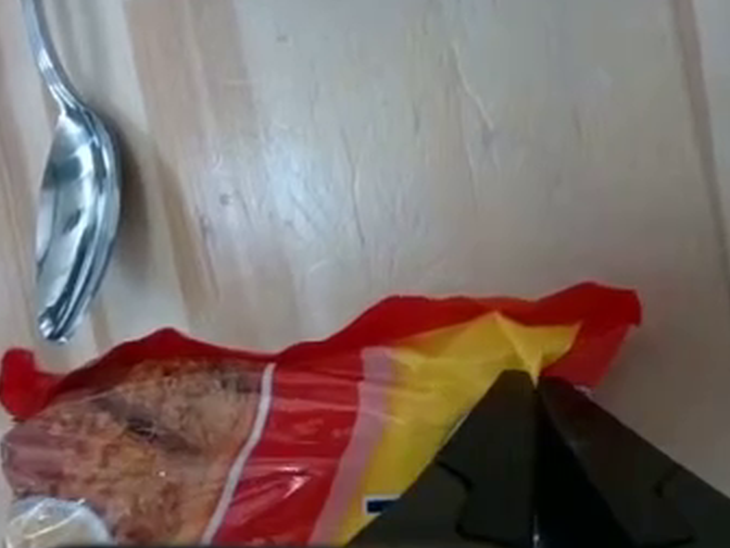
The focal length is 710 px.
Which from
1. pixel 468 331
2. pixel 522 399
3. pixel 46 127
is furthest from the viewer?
pixel 46 127

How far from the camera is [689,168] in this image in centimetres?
10.5

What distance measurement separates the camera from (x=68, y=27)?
7.99 inches

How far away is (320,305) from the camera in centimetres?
16.0

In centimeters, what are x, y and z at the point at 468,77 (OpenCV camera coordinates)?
(1.9, -3.6, 12.8)

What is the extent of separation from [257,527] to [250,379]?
0.92 inches

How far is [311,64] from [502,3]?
0.150 feet

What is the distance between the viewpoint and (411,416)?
0.110m

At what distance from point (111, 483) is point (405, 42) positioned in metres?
0.094

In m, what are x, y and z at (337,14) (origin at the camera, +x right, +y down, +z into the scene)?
(-0.005, -0.052, 0.144)

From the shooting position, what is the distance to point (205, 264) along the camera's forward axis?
18.3cm

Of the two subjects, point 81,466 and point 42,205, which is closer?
point 81,466

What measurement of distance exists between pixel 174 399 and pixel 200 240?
6.4 cm

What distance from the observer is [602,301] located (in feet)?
0.374

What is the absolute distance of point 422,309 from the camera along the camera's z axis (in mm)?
121

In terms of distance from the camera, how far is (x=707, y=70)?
101mm

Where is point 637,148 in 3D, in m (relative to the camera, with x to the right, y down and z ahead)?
(0.044, -0.020, 0.110)

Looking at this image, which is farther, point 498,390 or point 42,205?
point 42,205

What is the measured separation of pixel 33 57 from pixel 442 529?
202 mm

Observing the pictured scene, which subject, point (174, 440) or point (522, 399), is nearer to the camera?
point (522, 399)

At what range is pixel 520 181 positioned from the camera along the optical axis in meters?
0.124

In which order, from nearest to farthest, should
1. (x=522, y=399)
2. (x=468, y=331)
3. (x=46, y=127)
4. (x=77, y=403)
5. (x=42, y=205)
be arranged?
(x=522, y=399), (x=468, y=331), (x=77, y=403), (x=42, y=205), (x=46, y=127)

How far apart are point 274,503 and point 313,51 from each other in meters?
0.090
